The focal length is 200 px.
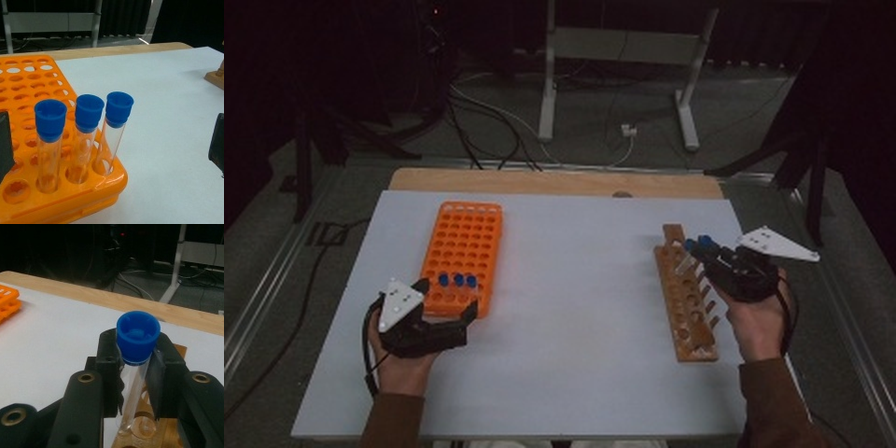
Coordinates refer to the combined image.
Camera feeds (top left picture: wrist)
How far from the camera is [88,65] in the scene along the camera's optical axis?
0.415m

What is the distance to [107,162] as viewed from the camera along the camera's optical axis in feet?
0.509

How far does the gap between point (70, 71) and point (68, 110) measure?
18.6 centimetres

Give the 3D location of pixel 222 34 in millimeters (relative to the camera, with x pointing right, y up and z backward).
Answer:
(596, 419, -1162)

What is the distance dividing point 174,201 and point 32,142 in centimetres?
15.2

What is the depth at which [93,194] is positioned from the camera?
5.89 inches

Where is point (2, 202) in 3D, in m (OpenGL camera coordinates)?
(-0.073, -0.060, -0.127)

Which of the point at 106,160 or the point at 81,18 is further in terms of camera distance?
the point at 81,18

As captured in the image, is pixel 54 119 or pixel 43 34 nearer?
pixel 54 119

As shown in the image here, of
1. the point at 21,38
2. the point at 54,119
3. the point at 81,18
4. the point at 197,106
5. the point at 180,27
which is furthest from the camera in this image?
the point at 21,38

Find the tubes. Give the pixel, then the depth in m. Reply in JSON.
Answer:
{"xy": [82, 135], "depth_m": 0.124}

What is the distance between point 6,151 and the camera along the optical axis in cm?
7.7

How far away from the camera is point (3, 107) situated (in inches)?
7.87

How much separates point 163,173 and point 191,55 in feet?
1.393

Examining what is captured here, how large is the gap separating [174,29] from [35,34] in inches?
52.94

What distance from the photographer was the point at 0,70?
0.895 feet

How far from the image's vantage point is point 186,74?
0.464 m

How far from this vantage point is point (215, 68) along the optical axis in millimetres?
519
